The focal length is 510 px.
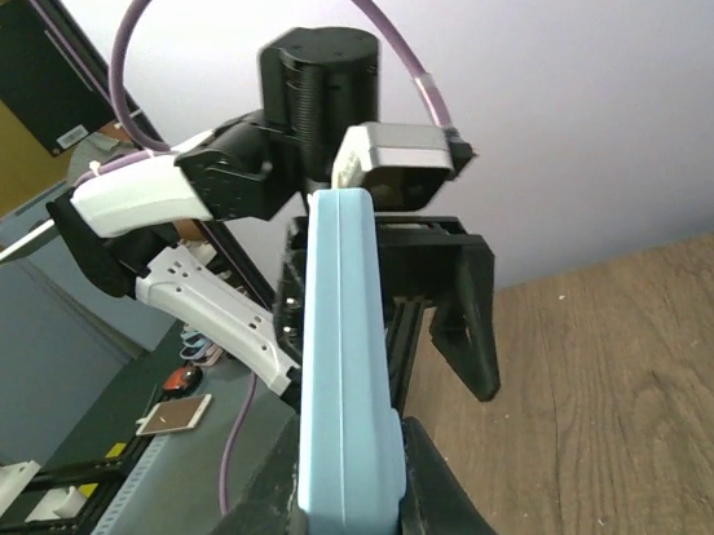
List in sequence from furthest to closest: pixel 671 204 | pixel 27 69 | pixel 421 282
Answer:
pixel 27 69, pixel 671 204, pixel 421 282

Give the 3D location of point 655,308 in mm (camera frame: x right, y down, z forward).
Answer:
(332, 45, 557)

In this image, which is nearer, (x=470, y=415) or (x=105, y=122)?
(x=470, y=415)

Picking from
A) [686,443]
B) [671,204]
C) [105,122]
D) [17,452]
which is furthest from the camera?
[17,452]

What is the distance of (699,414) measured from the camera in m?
0.440

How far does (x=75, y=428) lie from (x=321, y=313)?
12.099 ft

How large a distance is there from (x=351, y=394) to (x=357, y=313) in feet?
0.046

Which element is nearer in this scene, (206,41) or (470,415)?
(470,415)

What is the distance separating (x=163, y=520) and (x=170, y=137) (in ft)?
1.861

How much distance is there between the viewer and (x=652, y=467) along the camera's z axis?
0.425 m

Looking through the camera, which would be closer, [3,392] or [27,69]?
[27,69]

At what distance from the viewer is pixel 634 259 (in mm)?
637

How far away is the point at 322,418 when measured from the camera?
2.65 inches

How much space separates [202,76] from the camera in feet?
2.358

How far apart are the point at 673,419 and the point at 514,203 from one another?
0.360 metres

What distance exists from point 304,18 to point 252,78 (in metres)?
0.114

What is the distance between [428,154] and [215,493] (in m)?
0.631

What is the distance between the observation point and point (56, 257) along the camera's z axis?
322.7 cm

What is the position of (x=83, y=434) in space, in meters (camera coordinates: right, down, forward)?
(-1.648, 1.010, 3.019)

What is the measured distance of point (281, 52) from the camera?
0.285m

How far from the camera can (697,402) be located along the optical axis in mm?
449

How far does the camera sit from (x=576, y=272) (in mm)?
676

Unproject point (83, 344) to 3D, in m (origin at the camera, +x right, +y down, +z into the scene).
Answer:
(-1.842, 0.518, 3.378)
